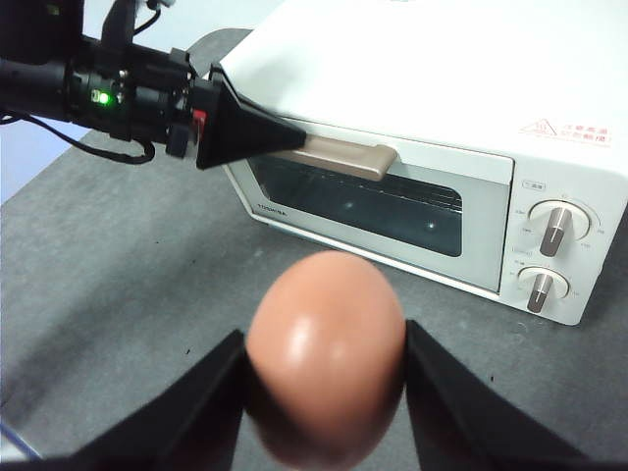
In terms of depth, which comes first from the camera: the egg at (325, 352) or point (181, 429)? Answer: point (181, 429)
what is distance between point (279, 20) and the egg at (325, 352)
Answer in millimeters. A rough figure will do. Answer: 444 millimeters
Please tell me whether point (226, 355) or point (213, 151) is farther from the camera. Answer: point (213, 151)
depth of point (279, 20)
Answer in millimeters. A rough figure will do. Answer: 463 millimeters
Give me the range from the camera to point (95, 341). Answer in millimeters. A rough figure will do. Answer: 509 millimeters
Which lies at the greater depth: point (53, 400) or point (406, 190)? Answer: point (53, 400)
